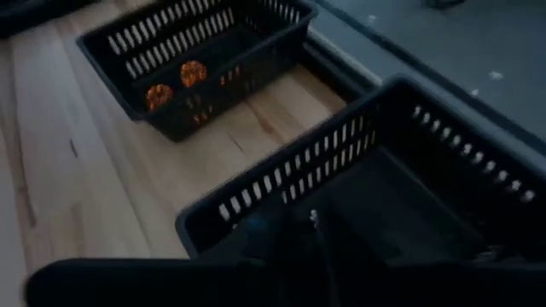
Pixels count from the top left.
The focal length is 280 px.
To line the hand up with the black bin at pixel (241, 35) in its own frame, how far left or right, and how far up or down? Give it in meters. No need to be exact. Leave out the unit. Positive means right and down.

-0.05, -0.07

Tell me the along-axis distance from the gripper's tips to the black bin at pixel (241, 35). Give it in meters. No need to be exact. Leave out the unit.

0.21

